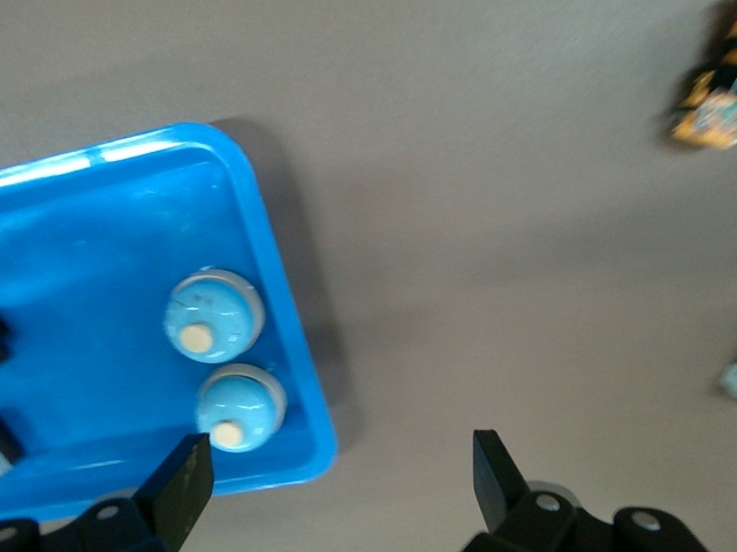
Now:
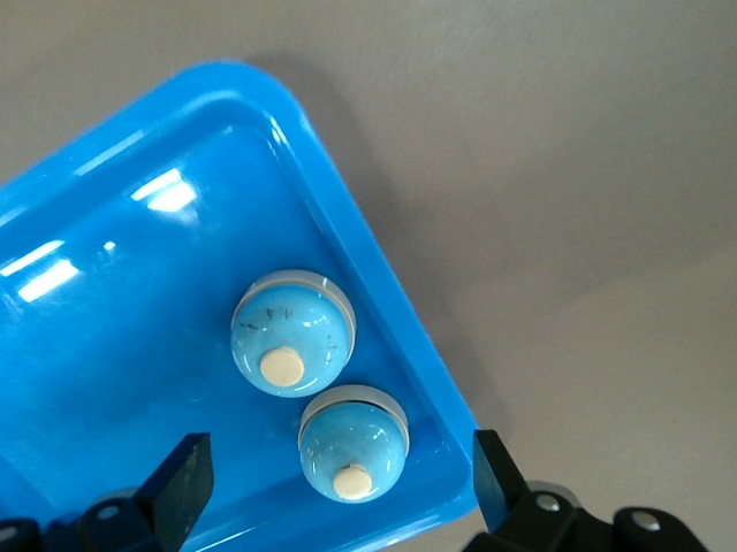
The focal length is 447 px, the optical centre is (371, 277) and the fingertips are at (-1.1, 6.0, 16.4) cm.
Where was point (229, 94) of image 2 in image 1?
[203, 146]
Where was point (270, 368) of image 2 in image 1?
[188, 337]
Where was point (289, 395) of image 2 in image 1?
[198, 359]
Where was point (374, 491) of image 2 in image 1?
[244, 446]
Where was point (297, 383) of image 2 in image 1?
[205, 352]
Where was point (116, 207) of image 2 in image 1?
[102, 200]
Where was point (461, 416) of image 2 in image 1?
[318, 407]
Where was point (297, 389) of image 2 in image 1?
[205, 356]
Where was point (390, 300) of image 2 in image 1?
[284, 311]
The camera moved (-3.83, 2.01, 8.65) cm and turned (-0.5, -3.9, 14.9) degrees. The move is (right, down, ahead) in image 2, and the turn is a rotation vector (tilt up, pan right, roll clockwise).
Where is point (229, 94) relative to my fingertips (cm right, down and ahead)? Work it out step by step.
In image 1: (203, 146)
Lens distortion: small
Corrected for the turn = (203, 146) rotated by (0.5, 3.9, -14.9) degrees = (209, 188)
Parallax in y = 188 - 94 = 94 px
Pixels from centre = 188 - 277 = -89 px
Depth = (focal length · move down - pixels from centre · move ahead) / parallax = (447 · 2.01 - (-89) · 8.65) / 94 = (898.47 - (-769.85)) / 94 = 1668.32 / 94 = 17.7 cm
Right of the camera = (x - centre x) · depth / focal length = (229 - 371) · 17.7 / 447 = -5.6 cm
Down from the camera = (y - centre y) · depth / focal length = (94 - 277) · 17.7 / 447 = -7.2 cm
Offset = (right, down, depth) - fingertips = (-5.6, -7.2, 17.7) - (-1.1, 6.0, 16.4) = (-4.5, -13.2, 1.3) cm
If I closed now, would that point be between the fingertips? no
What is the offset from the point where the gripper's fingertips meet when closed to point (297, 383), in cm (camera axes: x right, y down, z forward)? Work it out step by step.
In image 1: (205, 352)
Lens distortion: small
Corrected for the turn = (205, 352) rotated by (0.5, 3.9, -14.9) degrees = (262, 382)
Parallax in x = 262 - 297 = -35 px
Pixels from centre = 262 - 371 = -109 px
Depth = (focal length · move right - pixels from centre · move ahead) / parallax = (447 · (-3.83) - (-109) · 8.65) / (-35) = (-1712.01 - (-942.85)) / (-35) = -769.16 / (-35) = 22.0 cm
Right of the camera = (x - centre x) · depth / focal length = (297 - 371) · 22.0 / 447 = -3.6 cm
Down from the camera = (y - centre y) · depth / focal length = (383 - 277) · 22.0 / 447 = 5.2 cm
Offset = (right, down, depth) - fingertips = (-3.6, 5.2, 22.0) - (-1.1, 6.0, 16.4) = (-2.5, -0.8, 5.6) cm
If I closed now, would that point be between the fingertips? no
